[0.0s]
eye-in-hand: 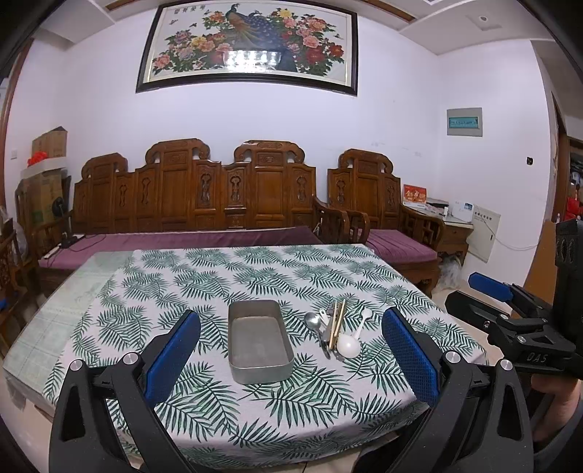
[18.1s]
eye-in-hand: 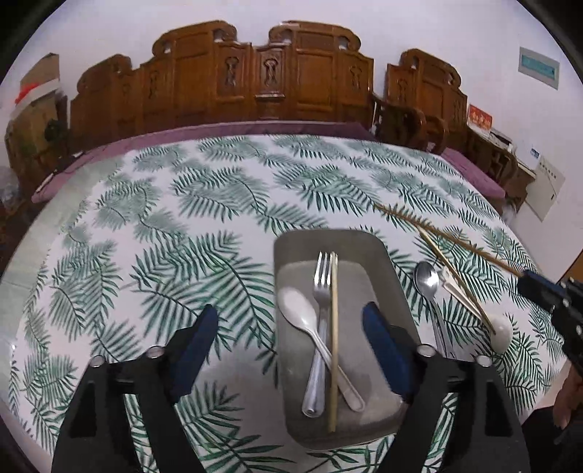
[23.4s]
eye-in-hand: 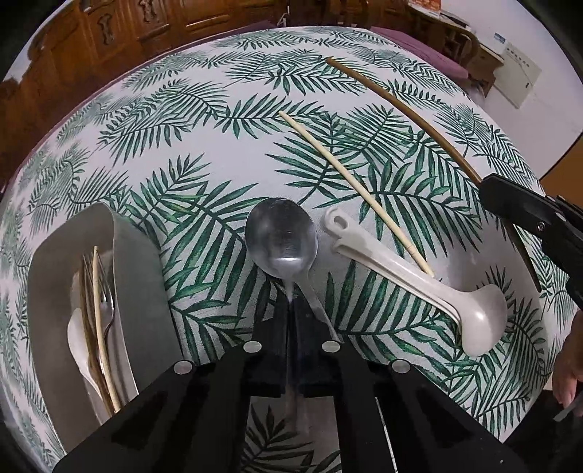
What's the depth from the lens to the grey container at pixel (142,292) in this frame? 4.0 inches
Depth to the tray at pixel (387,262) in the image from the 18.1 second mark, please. 9.0 inches
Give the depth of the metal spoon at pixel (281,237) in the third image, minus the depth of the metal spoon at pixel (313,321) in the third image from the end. -16.0 inches
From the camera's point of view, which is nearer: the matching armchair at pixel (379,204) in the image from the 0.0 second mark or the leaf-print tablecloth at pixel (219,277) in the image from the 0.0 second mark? the leaf-print tablecloth
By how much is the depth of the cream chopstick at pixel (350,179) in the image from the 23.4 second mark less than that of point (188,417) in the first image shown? 4.4 inches
